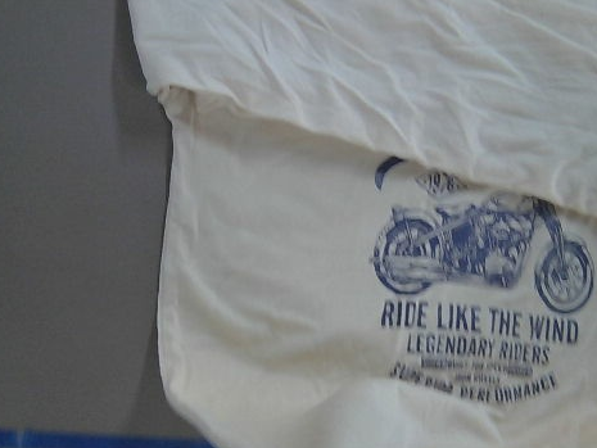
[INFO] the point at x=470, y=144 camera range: 16 inches.
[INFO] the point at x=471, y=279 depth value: 16 inches.
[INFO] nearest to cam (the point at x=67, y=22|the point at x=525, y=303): The point at x=67, y=22.
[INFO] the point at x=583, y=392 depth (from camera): 17 inches.
